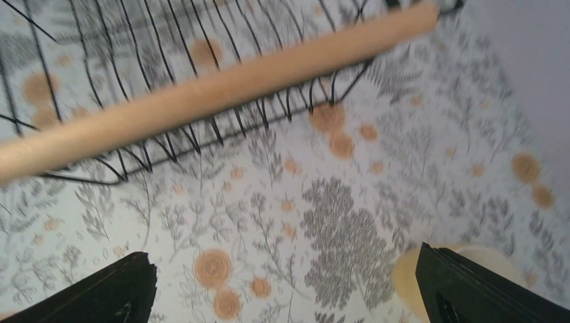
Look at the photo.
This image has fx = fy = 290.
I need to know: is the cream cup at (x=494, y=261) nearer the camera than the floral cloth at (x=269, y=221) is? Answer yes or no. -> Yes
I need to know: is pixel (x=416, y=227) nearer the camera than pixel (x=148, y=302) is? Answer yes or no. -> No
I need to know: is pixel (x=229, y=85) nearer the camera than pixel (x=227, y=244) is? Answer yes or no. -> Yes
